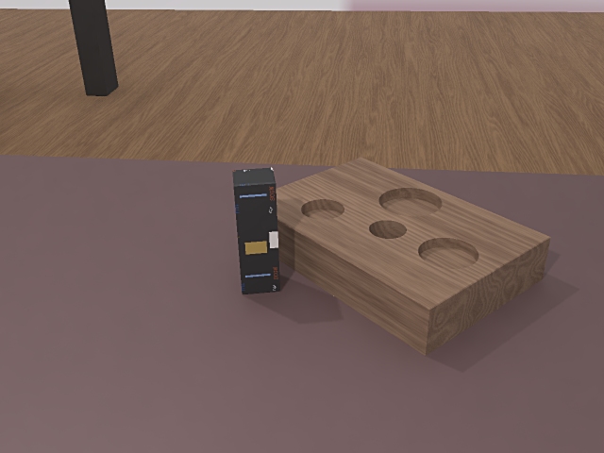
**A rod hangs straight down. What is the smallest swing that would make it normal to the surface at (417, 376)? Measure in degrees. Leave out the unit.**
0

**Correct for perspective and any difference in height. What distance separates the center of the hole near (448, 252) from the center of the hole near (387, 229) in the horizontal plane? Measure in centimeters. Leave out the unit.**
4.6

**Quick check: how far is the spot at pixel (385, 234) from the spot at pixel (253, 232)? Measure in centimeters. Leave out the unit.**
9.8

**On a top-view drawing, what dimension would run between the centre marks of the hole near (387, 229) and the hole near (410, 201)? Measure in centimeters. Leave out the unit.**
4.5

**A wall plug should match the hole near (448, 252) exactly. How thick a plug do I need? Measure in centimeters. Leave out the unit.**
3.7

